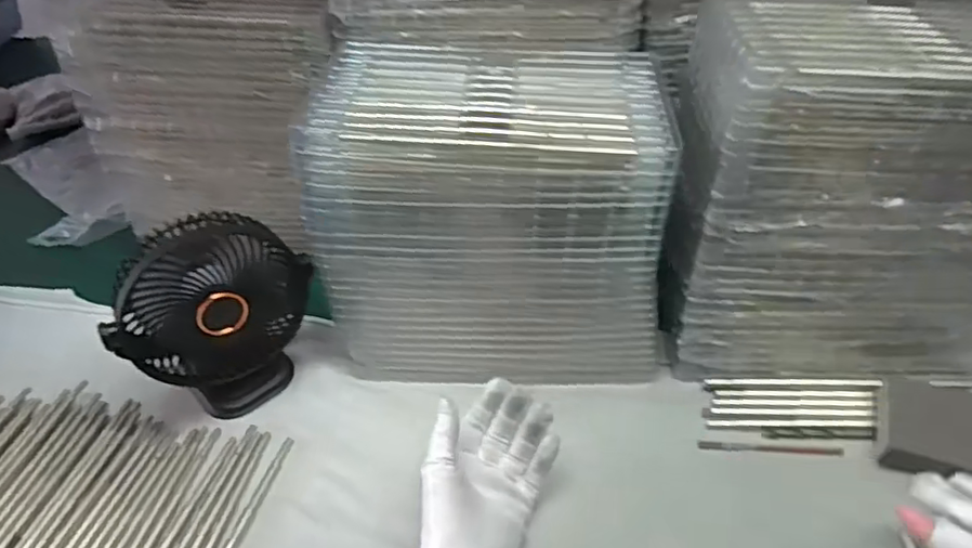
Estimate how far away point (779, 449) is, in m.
0.51
